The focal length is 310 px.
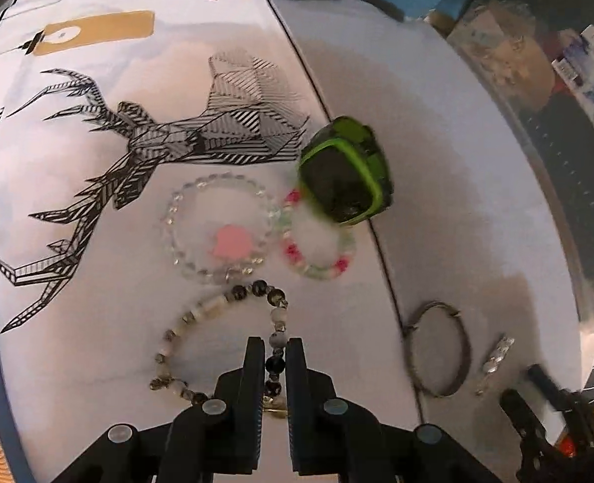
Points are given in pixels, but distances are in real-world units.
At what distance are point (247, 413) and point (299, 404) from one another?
1.4 cm

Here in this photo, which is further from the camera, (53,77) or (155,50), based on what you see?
(155,50)

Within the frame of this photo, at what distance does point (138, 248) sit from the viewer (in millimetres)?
136

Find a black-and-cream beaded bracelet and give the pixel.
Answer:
(222, 307)

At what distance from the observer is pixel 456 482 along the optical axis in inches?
1.67

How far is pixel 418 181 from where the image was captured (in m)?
0.231

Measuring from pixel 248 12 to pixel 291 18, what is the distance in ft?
0.157

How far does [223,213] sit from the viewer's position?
16.0cm

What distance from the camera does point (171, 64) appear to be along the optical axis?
0.620 feet

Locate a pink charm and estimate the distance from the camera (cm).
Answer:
(236,243), 15.6 cm

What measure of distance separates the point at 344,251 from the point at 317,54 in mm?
199

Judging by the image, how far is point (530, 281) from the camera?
0.845 feet

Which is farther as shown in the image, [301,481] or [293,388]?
[301,481]

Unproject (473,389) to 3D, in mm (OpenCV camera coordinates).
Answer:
(134, 105, 182)

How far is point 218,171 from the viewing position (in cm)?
16.8

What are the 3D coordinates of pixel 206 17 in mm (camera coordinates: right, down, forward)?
(-80, -216, 227)

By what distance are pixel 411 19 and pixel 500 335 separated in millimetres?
521

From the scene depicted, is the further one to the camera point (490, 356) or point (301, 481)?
point (490, 356)

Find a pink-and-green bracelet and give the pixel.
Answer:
[319, 252]

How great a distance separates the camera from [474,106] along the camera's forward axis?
35.0cm

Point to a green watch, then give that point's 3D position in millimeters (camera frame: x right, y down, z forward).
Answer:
(344, 178), at (25, -33, 157)
